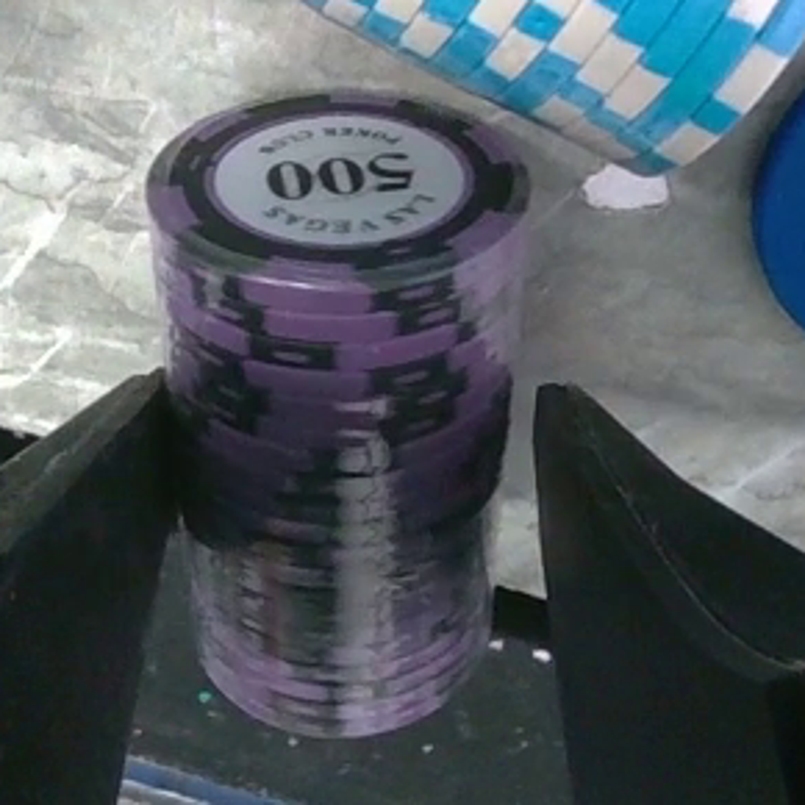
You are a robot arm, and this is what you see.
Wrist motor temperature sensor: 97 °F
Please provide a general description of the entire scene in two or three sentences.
A wrapped stack of purple and black poker chips, with the number 500 on the top chip, stands between two dark gripper jaws. Part of a blue and white stack of chips is visible at the top, and the edge of a solid blue object appears at the right. Behind the stack is a grey, marbled surface, with a dark area towards the bottom of the image.
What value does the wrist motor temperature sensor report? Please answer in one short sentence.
The wrist motor temperature sensor reports 97 °F.
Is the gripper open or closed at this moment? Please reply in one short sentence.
The gripper is open, with its two jaws apart.
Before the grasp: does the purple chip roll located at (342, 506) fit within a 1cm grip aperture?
no
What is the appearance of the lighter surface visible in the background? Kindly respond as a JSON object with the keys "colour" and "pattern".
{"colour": "grey", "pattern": "marbled"}
